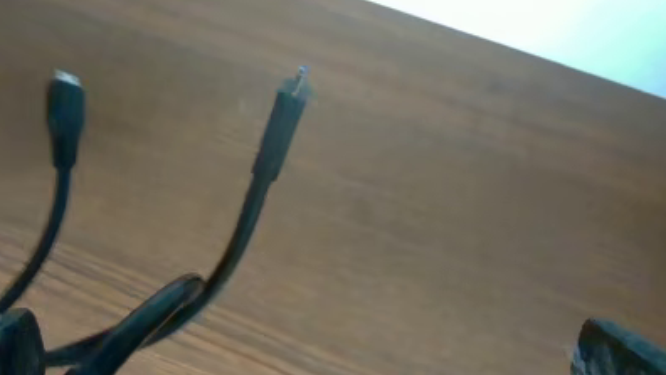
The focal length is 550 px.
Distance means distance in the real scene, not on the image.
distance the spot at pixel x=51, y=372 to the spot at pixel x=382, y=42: 44.6 centimeters
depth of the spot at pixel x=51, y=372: 39.5 centimeters
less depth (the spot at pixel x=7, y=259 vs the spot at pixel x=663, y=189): the spot at pixel x=7, y=259
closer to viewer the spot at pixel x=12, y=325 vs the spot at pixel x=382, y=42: the spot at pixel x=12, y=325
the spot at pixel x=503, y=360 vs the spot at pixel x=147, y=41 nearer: the spot at pixel x=503, y=360
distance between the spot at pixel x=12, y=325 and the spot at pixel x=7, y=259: 39.9 centimeters
